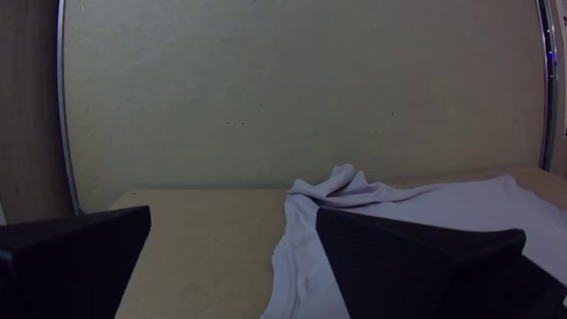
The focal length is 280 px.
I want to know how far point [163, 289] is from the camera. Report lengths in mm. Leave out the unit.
247
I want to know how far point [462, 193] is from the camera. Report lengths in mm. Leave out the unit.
507
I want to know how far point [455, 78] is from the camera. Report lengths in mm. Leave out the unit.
601
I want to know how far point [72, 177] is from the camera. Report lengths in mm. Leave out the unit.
526
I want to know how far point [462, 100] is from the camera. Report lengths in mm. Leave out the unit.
618
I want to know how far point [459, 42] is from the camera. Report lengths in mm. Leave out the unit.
579
